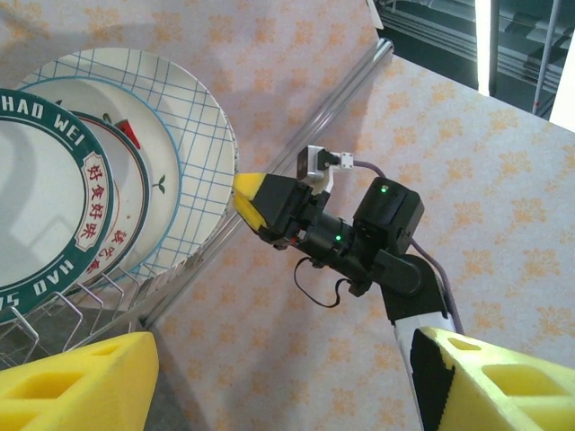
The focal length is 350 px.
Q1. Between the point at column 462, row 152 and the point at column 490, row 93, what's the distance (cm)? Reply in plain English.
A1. Straight line: 251.4 cm.

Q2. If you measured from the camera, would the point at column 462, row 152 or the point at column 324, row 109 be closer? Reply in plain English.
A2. The point at column 462, row 152 sits closer.

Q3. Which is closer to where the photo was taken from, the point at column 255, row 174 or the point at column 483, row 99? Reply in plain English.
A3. Should be the point at column 255, row 174.

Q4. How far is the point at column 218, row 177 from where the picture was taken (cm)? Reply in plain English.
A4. The depth is 37.9 cm.

